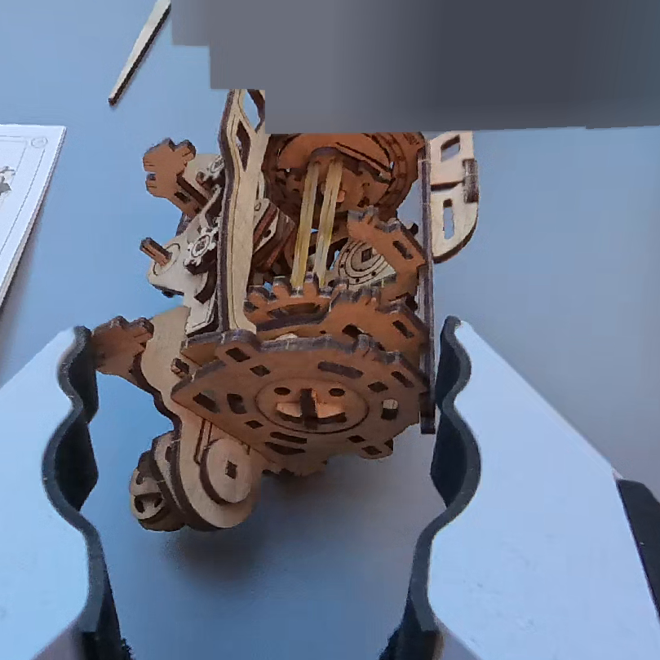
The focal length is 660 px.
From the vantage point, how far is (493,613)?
0.234ft

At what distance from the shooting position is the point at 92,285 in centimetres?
21.8

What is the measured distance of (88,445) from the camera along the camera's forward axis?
101 mm

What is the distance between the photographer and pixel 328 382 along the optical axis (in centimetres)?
12.7

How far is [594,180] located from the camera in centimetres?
26.3

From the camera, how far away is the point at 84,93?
0.277 metres
